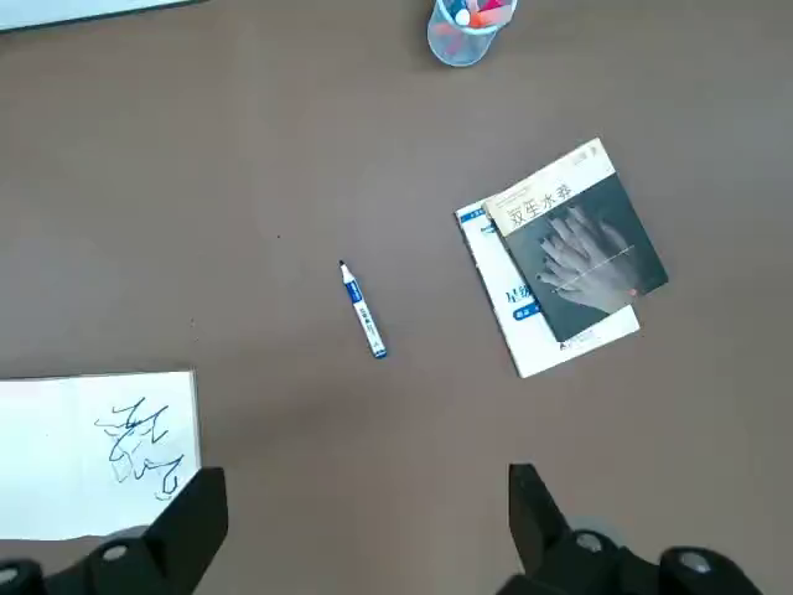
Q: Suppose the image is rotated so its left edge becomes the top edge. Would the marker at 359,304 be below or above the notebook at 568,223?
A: Above
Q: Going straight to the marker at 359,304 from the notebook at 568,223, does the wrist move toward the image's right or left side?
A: Left
